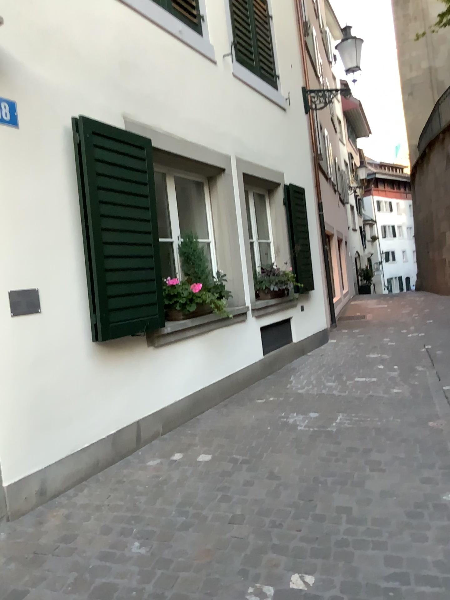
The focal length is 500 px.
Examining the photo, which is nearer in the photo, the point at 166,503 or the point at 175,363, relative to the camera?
the point at 166,503

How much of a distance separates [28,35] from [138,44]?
1211mm

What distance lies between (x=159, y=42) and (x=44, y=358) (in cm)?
300

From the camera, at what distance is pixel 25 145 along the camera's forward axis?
9.78 ft

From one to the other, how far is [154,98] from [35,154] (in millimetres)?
1566

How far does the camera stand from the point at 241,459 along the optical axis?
131 inches

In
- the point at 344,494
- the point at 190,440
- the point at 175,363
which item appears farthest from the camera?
the point at 175,363

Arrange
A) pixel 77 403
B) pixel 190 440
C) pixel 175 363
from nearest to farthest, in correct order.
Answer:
pixel 77 403, pixel 190 440, pixel 175 363

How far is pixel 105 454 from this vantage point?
3.39m

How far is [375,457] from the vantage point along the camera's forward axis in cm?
323

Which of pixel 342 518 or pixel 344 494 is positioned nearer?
pixel 342 518

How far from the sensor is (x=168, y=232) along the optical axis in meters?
4.79

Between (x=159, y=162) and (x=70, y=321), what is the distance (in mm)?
2050

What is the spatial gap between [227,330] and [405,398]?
176cm

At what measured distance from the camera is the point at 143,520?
2.61 m

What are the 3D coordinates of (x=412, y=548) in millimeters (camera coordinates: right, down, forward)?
(848, 1146, 2242)

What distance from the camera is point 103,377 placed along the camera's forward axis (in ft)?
11.4

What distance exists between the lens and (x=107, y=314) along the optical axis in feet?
11.3

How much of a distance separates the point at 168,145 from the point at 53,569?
340 cm

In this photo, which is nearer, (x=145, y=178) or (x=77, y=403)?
(x=77, y=403)

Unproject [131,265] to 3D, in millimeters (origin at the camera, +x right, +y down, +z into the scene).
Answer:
(-676, -209, 3637)

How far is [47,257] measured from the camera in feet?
10.1

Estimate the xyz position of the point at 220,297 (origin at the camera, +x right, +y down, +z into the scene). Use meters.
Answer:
(-0.04, 0.04, 4.89)
